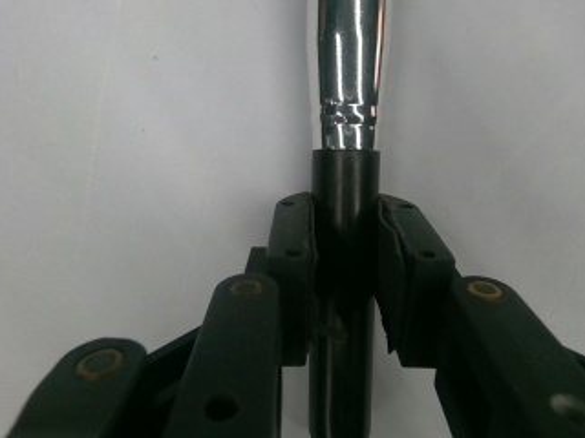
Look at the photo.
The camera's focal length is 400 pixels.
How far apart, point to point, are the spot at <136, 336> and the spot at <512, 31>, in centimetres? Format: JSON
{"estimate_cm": 13.6}

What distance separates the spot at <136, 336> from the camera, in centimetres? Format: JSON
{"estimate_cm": 11.5}

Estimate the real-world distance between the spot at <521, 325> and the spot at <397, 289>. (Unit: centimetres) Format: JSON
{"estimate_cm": 2.3}

